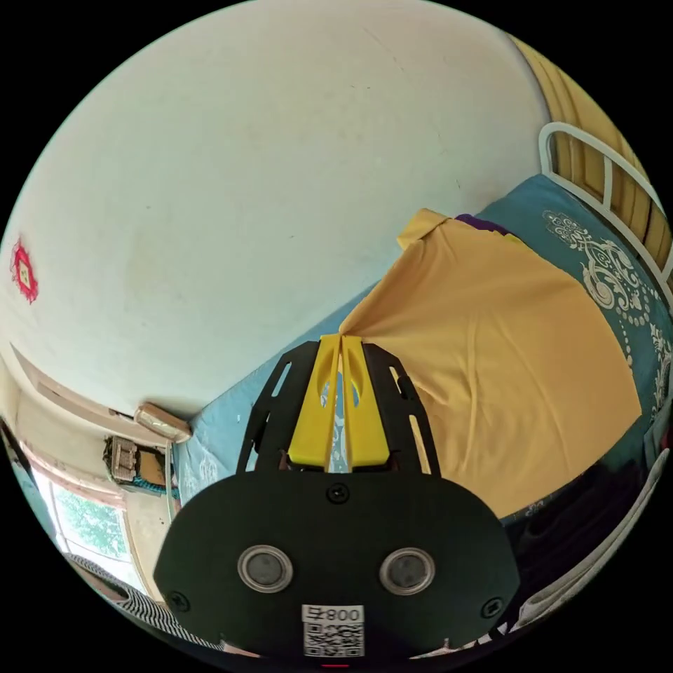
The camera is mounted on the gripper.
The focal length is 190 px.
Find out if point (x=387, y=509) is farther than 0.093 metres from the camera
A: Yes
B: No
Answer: B
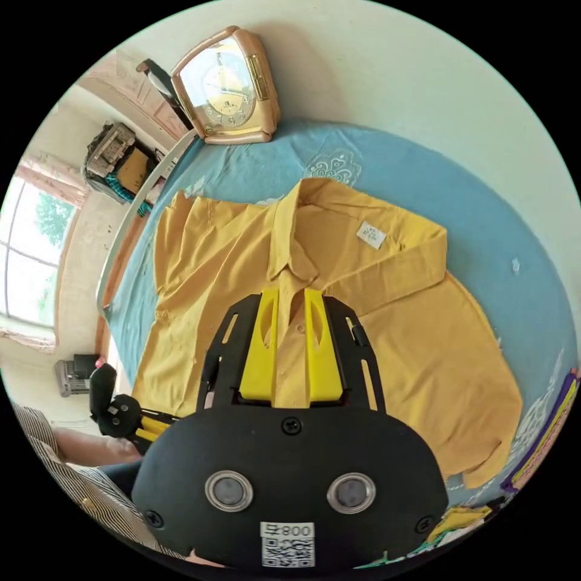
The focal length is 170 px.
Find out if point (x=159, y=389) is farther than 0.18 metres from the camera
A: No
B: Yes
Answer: B
